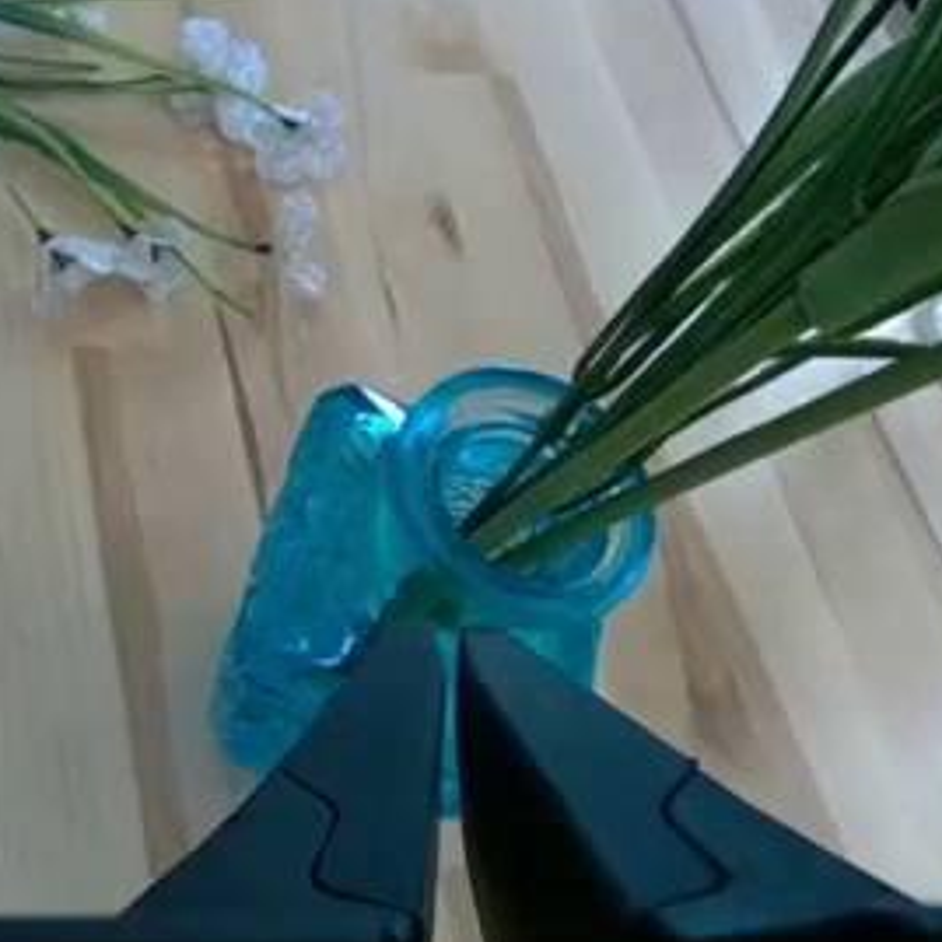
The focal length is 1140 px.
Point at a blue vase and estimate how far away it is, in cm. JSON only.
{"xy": [393, 467], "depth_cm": 17.9}
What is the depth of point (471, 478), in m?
0.193
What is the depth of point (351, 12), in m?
0.407
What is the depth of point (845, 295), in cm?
13.3
